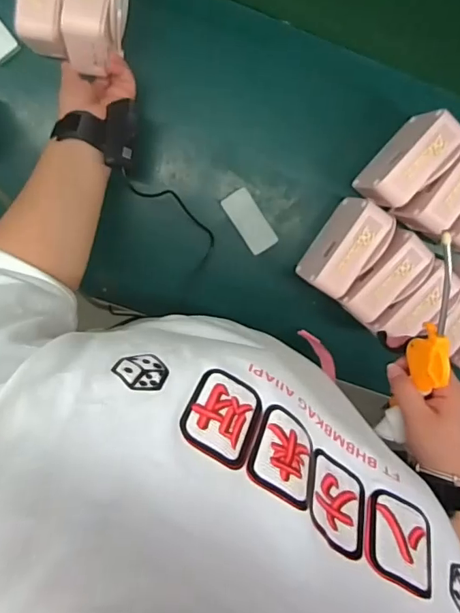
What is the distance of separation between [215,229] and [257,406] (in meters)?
0.408

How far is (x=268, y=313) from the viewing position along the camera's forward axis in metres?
0.678

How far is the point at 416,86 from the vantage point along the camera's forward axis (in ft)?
2.077

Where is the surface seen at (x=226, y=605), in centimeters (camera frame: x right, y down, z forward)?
(-0.2, 12.0, 20.4)

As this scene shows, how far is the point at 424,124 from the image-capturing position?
23.02 inches

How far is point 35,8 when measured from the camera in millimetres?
494

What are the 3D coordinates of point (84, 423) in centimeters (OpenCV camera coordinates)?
(-7.0, 5.5, 23.3)

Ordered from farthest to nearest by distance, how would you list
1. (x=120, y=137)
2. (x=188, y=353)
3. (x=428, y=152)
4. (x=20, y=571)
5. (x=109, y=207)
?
(x=109, y=207)
(x=428, y=152)
(x=120, y=137)
(x=188, y=353)
(x=20, y=571)

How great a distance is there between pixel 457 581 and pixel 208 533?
0.548 feet

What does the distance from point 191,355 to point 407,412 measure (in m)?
0.291

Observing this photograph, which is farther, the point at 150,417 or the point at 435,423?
the point at 435,423

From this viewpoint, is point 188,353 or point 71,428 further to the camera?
point 188,353

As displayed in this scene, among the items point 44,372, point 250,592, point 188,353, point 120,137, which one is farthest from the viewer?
point 120,137

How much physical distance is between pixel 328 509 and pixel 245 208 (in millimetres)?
449

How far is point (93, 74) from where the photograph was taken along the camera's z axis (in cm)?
54.5

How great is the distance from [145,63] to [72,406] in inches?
20.88

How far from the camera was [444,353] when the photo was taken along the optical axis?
45.6 centimetres

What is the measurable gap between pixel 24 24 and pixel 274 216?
38.3 cm

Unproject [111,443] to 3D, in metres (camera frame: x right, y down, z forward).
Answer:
(-0.057, 0.065, 0.233)

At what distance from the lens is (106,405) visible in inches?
9.77

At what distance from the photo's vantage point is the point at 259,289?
676 millimetres

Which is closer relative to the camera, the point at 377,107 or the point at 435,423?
the point at 435,423

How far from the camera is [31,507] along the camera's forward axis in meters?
0.193
